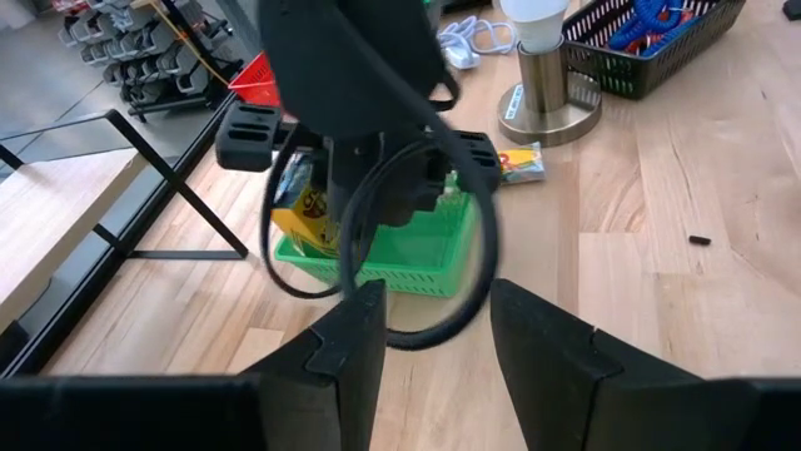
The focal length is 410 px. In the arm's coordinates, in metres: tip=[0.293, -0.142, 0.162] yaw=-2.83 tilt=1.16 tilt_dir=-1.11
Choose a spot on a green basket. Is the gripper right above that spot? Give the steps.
Green basket: at (418, 251)
Going straight down, the gripper lands: below the image
Gap right in the image: about -0.054 m
Gap up in the image: about 0.174 m
Image right, in the arm's axes = (cos(yaw), sin(yaw)) = (cos(-2.83), sin(-2.83)) = (-0.952, -0.307)
Image up, in the arm's axes = (-sin(yaw), cos(yaw)) = (0.307, -0.952)
Move = gap right * image right + gap up * image up = -0.054 * (-0.952, -0.307) + 0.174 * (0.307, -0.952) = (0.105, -0.149) m
Target = tip + move = (0.293, -0.142) + (0.105, -0.149) = (0.398, -0.291) m
Distance to move = sqrt(0.105^2 + (-0.149)^2) = 0.182 m
Lined up (within 0.02 m)? 0.182 >= 0.02, so no
